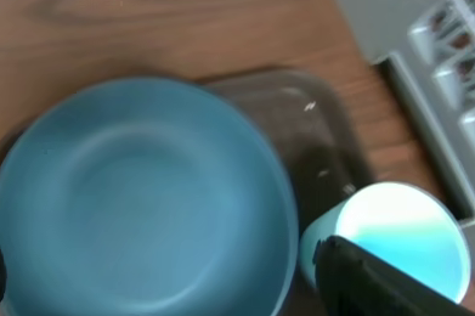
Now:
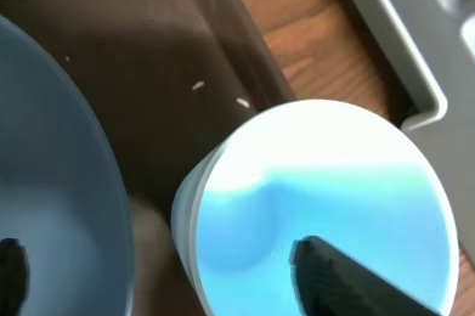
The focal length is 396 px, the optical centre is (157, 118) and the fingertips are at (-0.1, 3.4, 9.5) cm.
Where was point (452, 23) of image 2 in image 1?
out of view
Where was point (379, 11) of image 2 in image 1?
[442, 151]
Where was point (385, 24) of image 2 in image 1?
[445, 159]
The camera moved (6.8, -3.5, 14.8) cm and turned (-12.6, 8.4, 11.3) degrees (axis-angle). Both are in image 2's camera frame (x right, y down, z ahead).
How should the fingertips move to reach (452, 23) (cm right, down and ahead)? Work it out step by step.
Same point in image 1: out of view, so can't triangulate
Estimated depth ≈ 16.0 cm
Right of the camera ≈ 12.1 cm
Down from the camera ≈ -3.9 cm
From the fingertips = (right, down, depth) - fingertips = (12.1, -3.9, 16.0) - (-0.1, 3.4, 9.5) = (12.2, -7.3, 6.5) cm
Between the fingers? no
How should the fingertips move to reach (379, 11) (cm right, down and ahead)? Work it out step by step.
Same point in image 1: (442, 151)
Lens distortion: small, but the parallax is too slight for a reliable depth
Estimated depth ≈ 19.0 cm
Right of the camera ≈ 10.8 cm
Down from the camera ≈ -5.2 cm
From the fingertips = (right, down, depth) - fingertips = (10.8, -5.2, 19.0) - (-0.1, 3.4, 9.5) = (10.9, -8.6, 9.5) cm
Between the fingers? no
